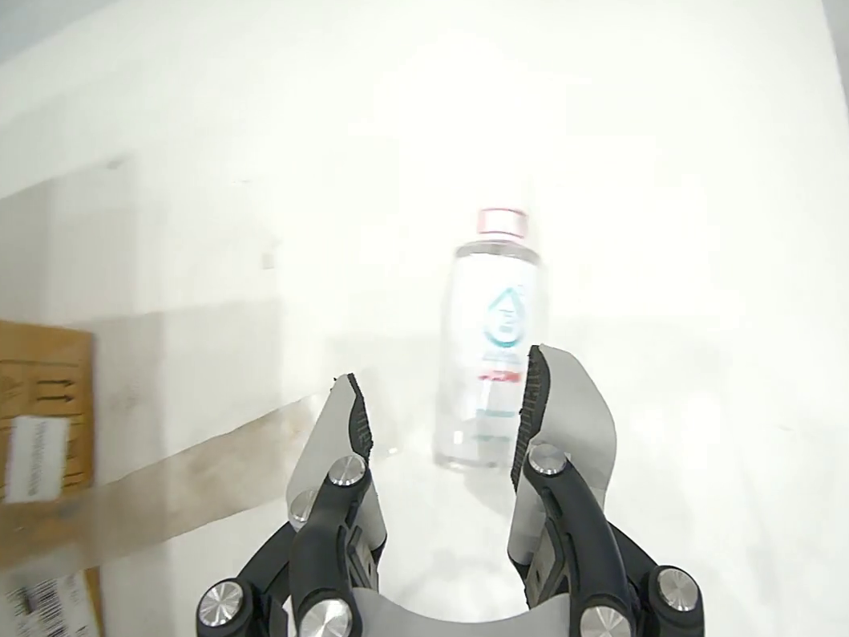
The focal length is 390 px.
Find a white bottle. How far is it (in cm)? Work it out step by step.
Pixel: (492, 318)
Endpoints: (481, 466), (501, 208)
Apparent size = √((501 - 481)² + (466 - 208)²) = 259 px
Real size ≈ 10.6 cm
Depth = focal length · real size / apparent size = 390 · 10.6 / 259 = 16.0 cm
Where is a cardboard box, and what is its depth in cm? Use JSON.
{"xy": [40, 369], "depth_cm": 21.4}
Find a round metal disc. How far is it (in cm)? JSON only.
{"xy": [222, 601], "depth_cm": 7.0}
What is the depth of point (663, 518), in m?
0.17
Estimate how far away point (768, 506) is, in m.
0.16
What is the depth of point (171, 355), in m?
0.23
